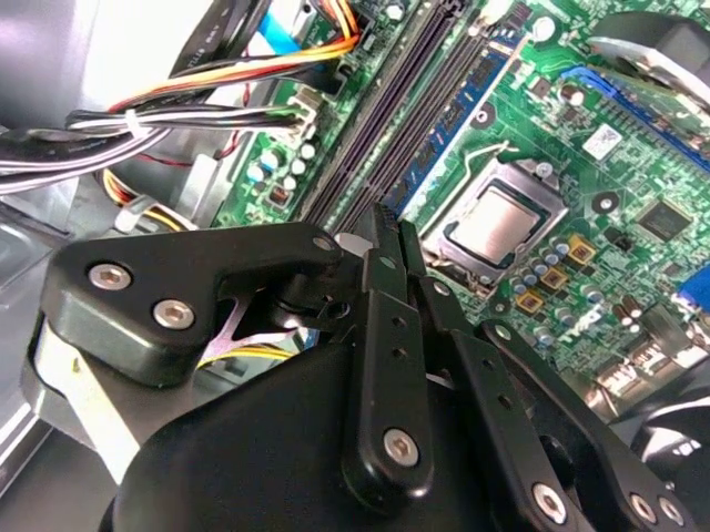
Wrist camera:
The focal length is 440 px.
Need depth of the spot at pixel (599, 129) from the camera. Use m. 0.188
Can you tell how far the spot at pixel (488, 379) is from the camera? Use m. 0.088
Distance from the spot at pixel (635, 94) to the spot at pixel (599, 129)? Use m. 0.039
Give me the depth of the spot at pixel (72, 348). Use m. 0.070
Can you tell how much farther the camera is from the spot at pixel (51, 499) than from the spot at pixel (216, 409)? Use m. 0.134
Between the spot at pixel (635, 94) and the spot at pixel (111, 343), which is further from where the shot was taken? spot at pixel (635, 94)
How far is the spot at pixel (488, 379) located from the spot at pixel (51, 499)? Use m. 0.216
